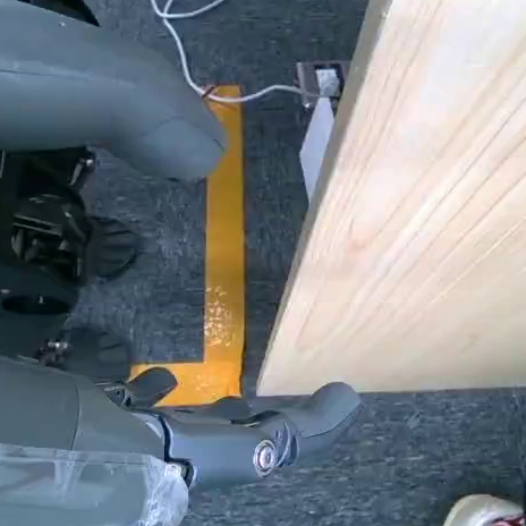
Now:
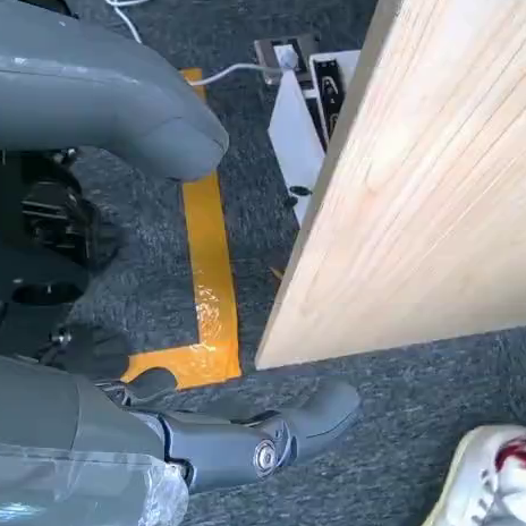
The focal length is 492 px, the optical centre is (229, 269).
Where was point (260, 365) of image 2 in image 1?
[260, 392]
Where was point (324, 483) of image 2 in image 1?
[311, 522]
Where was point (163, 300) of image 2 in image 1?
[172, 314]
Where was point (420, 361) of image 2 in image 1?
[427, 408]
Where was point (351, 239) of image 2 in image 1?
[344, 284]
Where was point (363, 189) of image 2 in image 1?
[351, 238]
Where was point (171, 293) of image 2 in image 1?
[181, 307]
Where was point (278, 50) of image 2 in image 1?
[320, 74]
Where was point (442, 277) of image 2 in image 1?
[448, 329]
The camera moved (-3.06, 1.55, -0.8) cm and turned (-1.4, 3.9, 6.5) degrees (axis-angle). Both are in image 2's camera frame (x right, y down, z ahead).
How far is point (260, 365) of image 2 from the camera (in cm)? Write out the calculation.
Match in image 1: (260, 392)
Lens distortion: small
Corrected for the turn = (260, 392) rotated by (1.4, -3.9, -6.5) degrees = (239, 377)
Parallax in x = 239 - 260 = -21 px
Pixels from centre = 239 - 229 = 10 px
Depth = (focal length * move right - pixels from centre * move ahead) / parallax = (492 * (-3.06) - 10 * (-0.8)) / (-21) = (-1505.52 - (-8)) / (-21) = -1497.52 / (-21) = 71.3 cm
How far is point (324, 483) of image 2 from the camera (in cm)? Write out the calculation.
Match in image 1: (311, 522)
Lens distortion: small
Corrected for the turn = (311, 522) rotated by (1.4, -3.9, -6.5) degrees = (303, 496)
Parallax in x = 303 - 324 = -21 px
Pixels from centre = 303 - 229 = 74 px
Depth = (focal length * move right - pixels from centre * move ahead) / parallax = (492 * (-3.06) - 74 * (-0.8)) / (-21) = (-1505.52 - (-59.2)) / (-21) = -1446.32 / (-21) = 68.9 cm
